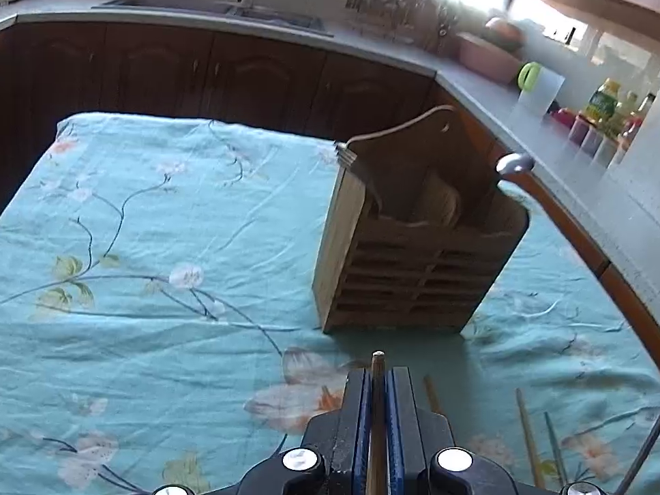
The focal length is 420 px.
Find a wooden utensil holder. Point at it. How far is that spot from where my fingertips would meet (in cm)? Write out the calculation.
Where the fingertips would meet: at (372, 382), depth ≈ 13.1 cm
Wooden utensil holder: at (387, 269), depth ≈ 31.7 cm
Forward = object depth - fingertip depth = 31.7 - 13.1 = 18.6 cm
Right of the fingertips ≈ 1.1 cm
Down from the fingertips ≈ -3.7 cm
Straight-line distance = √(forward² + right² + down²) = √(18.6² + 1.1² + (-3.7)²) = 19.0 cm
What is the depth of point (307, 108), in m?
1.27
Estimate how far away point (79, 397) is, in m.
0.22
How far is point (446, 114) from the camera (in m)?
0.31
